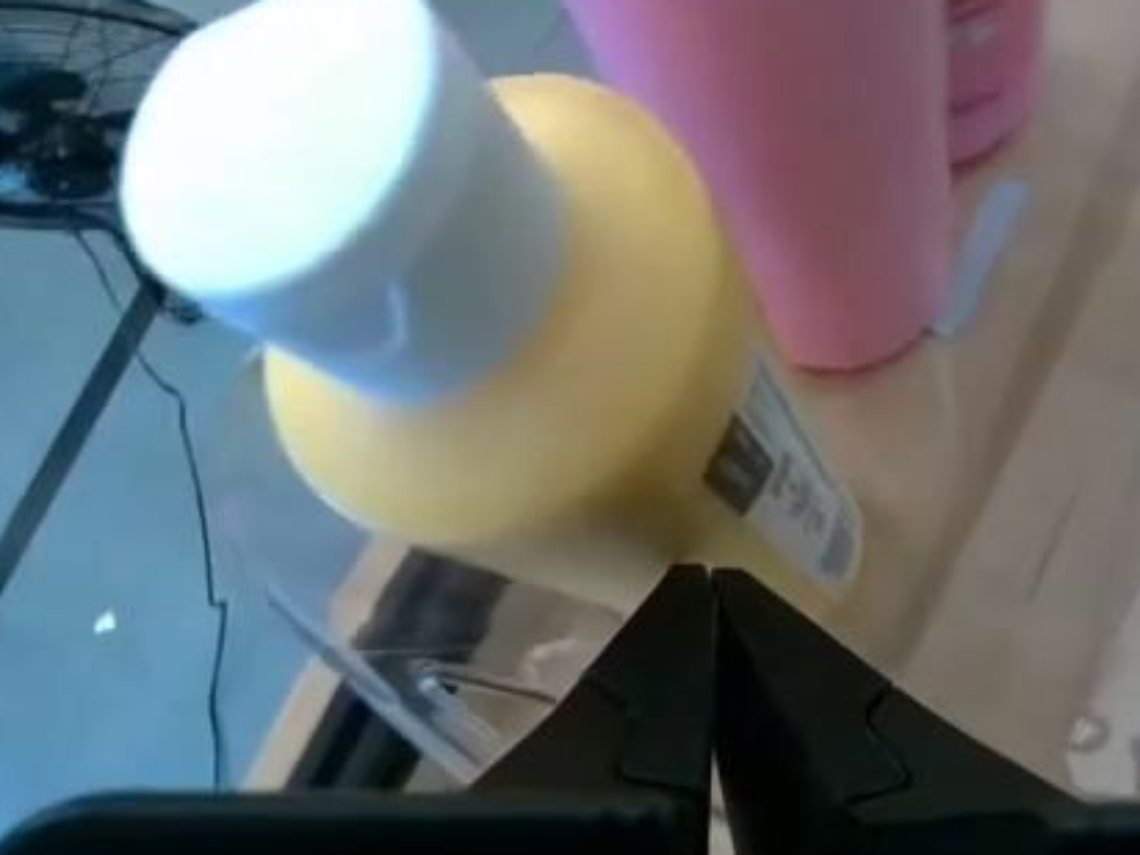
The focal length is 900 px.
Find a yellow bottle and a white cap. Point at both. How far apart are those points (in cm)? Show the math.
Yellow bottle: pixel (446, 228), depth ≈ 6.2 cm
White cap: pixel (341, 200), depth ≈ 5.8 cm
Offset across the image ≈ 0.6 cm
Depth offset = 6.2 − 5.8 = 0.4 cm
Total distance = √(offset across the image² + depth offset²) = √(0.6² + 0.4²) = 0.7 cm
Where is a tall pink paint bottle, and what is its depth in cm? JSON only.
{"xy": [778, 56], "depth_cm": 11.1}
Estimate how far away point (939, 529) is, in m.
0.197
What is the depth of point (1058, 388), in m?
0.195
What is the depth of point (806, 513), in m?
0.134
